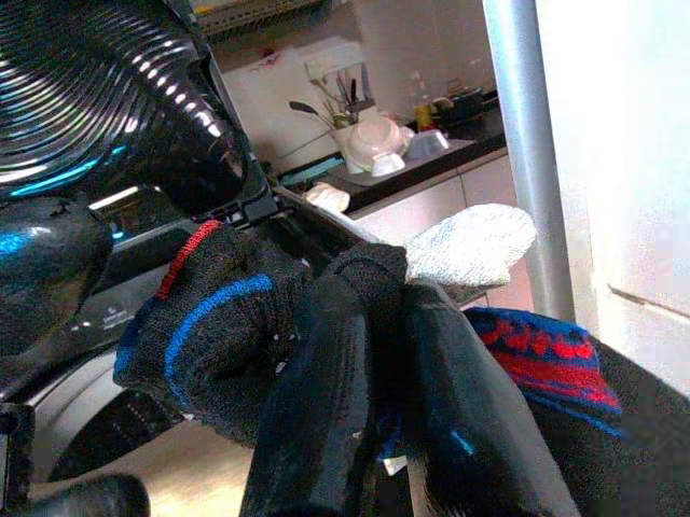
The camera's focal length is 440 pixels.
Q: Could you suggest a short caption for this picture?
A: Robot gripper handling socks in a kitchen
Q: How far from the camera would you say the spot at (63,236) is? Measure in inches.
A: 3.4 inches
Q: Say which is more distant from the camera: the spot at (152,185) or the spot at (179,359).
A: The spot at (152,185)
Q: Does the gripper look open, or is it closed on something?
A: It looks closed, with its dark fingers pinching some fabric.
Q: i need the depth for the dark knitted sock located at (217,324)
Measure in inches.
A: 3.9 inches
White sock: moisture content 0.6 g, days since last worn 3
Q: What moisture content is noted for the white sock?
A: The white sock's noted moisture content is 0.6 g.
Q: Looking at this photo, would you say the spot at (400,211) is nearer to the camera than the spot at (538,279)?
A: No
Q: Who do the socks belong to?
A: Can't tell from the photo.
